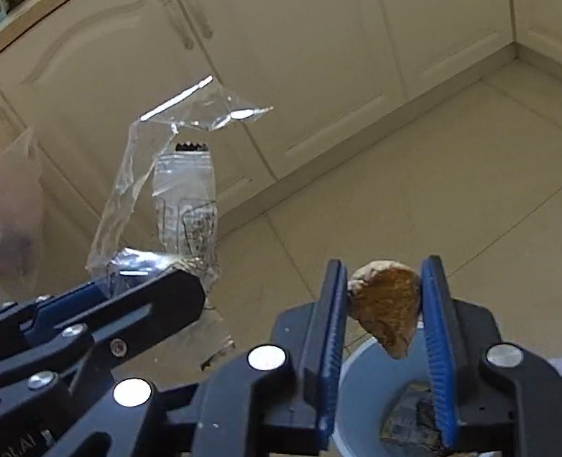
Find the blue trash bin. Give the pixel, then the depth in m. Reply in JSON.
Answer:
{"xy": [369, 407], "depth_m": 0.682}

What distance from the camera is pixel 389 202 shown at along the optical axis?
1089 mm

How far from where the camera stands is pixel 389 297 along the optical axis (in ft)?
0.384

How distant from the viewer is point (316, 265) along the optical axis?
106.6 cm

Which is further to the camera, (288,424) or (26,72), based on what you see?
(26,72)

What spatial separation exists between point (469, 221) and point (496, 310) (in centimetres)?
23.7

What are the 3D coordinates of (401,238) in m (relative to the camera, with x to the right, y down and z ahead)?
(0.280, 0.025, 1.014)

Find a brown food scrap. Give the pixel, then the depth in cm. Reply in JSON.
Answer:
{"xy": [385, 305], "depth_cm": 11.7}

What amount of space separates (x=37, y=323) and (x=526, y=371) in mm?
151

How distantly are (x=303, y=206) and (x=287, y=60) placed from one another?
0.401m

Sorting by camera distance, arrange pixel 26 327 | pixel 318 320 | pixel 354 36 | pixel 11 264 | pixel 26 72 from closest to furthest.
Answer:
1. pixel 318 320
2. pixel 26 327
3. pixel 26 72
4. pixel 11 264
5. pixel 354 36

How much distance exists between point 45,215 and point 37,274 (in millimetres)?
147

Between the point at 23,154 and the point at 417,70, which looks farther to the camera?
the point at 417,70

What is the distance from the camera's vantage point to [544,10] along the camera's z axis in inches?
37.34

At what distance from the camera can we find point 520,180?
0.955m

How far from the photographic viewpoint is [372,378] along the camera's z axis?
0.657m

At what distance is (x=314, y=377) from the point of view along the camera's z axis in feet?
0.271

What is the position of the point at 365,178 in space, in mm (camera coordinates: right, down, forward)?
(226, -133, 1168)

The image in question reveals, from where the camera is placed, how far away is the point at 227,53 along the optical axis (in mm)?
903
